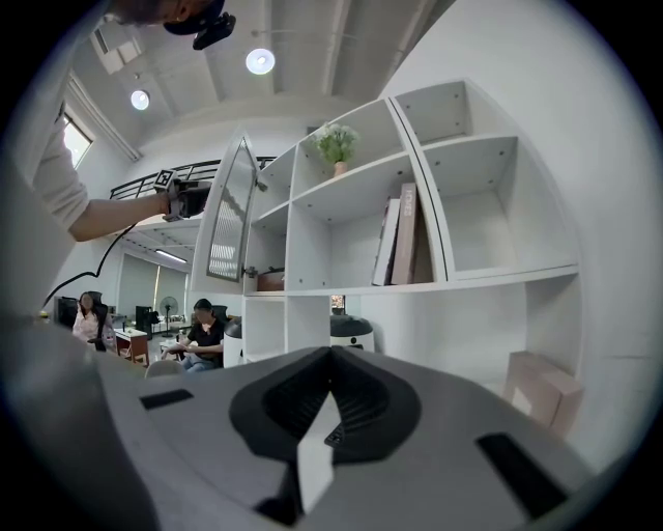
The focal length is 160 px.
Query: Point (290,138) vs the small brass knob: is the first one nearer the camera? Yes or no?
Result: This photo doesn't show any small brass knob.
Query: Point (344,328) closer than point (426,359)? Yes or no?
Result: No
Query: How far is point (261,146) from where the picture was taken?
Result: 2.49 meters
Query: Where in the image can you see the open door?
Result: (230,213)
